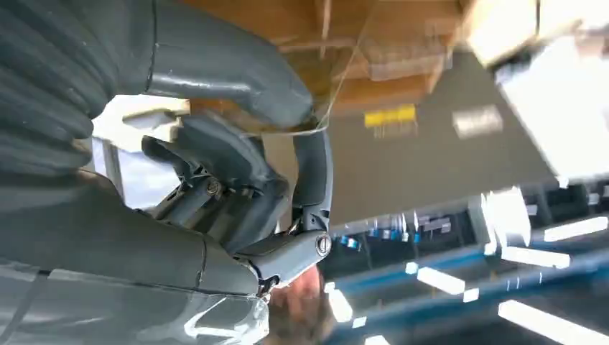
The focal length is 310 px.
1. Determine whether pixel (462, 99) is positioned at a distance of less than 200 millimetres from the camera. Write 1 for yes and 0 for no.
0
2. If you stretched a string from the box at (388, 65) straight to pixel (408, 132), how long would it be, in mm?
Estimated: 241 millimetres.
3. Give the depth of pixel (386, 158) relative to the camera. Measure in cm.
Looks like 40.6 centimetres.
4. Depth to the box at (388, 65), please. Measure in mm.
Roughly 201 millimetres.
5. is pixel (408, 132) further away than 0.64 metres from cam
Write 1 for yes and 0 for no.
0
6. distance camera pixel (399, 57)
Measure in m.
Around 0.205 metres.
